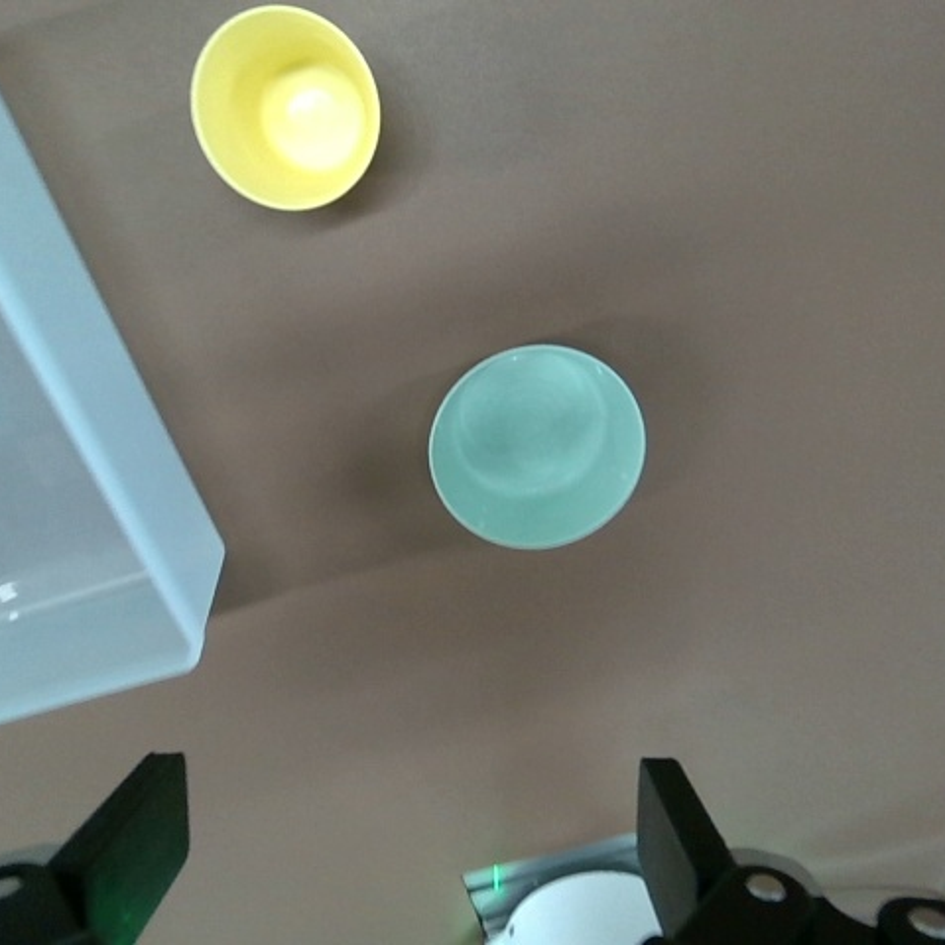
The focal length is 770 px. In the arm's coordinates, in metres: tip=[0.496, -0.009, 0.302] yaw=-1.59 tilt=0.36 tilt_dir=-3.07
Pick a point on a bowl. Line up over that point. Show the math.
Bowl: pixel (540, 438)
Where the gripper would land: (424, 360)
Gap right in the image ≈ 0.068 m
Gap up in the image ≈ -0.052 m
Image right, in the arm's axes = (cos(yaw), sin(yaw)) = (cos(-1.59), sin(-1.59)) = (-0.019, -1.000)
Image up, in the arm's axes = (-sin(yaw), cos(yaw)) = (1.000, -0.019)
Move = gap right × image right + gap up × image up = 0.068 × (-0.019, -1.000) + (-0.052) × (1.000, -0.019) = (-0.053, -0.067) m
Goal = tip + move = (0.496, -0.009) + (-0.053, -0.067) = (0.443, -0.076) m
Distance to move = √((-0.053)² + (-0.067)²) = 0.085 m
Lined up to begin with (within 0.02 m)? 0.085 ≥ 0.02, so no
